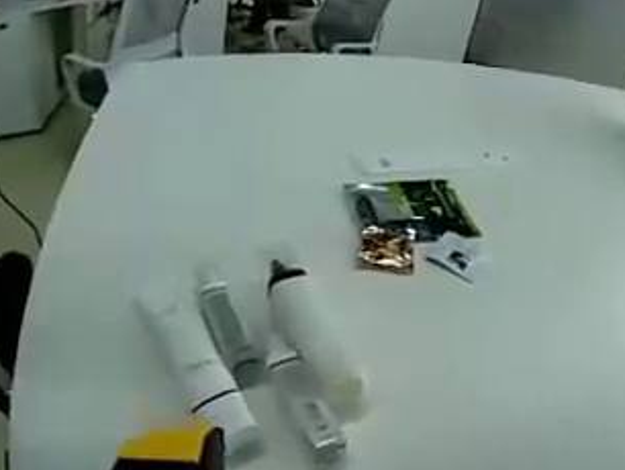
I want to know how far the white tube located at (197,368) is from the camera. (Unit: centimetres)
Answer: The white tube located at (197,368) sits about 32.2 centimetres away.
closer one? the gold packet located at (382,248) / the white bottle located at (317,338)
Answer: The closer one is the white bottle.
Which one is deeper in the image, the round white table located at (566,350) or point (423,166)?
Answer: Point (423,166), by depth.
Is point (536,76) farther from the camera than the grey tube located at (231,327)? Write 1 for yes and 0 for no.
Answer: 1
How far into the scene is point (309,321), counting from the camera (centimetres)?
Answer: 35.4 centimetres or so.
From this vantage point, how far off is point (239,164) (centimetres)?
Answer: The camera is 61.5 centimetres from point (239,164).
